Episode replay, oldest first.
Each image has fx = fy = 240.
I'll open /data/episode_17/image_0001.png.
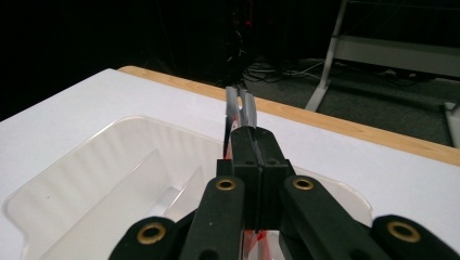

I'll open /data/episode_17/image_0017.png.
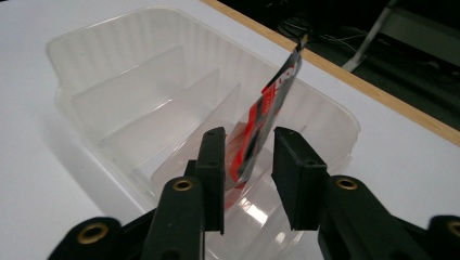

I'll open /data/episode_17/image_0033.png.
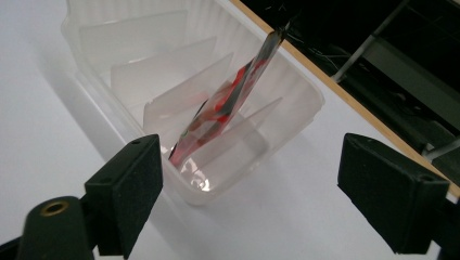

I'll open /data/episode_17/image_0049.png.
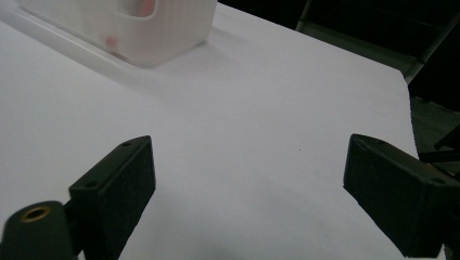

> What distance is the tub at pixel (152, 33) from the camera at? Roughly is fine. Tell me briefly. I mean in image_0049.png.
About 0.2 m.
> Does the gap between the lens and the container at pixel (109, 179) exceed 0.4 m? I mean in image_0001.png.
No.
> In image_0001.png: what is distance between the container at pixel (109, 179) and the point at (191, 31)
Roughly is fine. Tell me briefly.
Around 1.5 m.
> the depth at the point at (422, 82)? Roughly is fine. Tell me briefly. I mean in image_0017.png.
It's 1.6 m away.
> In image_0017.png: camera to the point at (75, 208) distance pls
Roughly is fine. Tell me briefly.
It's about 0.2 m away.
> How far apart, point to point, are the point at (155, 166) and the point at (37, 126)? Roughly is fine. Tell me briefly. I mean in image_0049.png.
Straight line: 0.1 m.
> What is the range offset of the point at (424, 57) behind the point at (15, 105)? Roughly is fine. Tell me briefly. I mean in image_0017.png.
By about 1.4 m.
